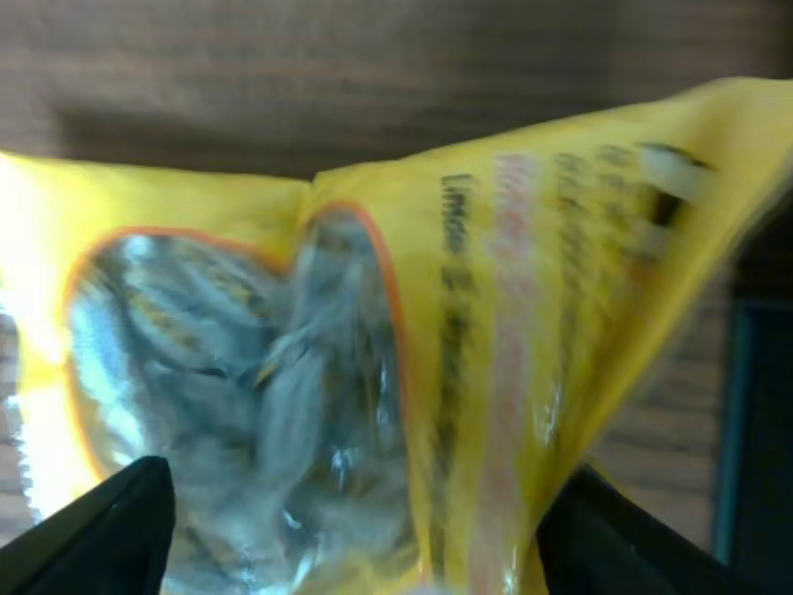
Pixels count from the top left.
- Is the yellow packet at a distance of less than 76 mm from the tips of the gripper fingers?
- Yes
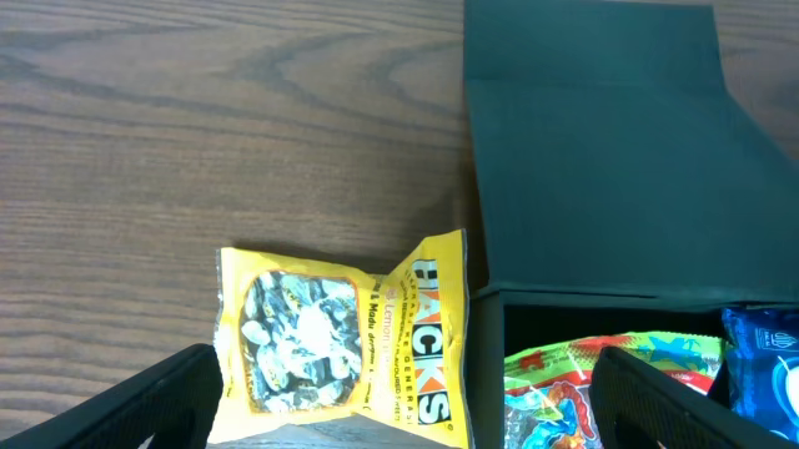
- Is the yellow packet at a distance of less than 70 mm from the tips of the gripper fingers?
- No
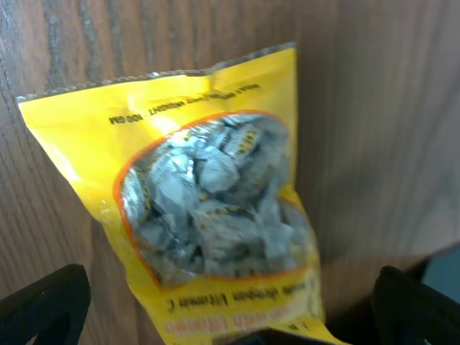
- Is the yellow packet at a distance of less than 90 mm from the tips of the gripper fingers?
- Yes
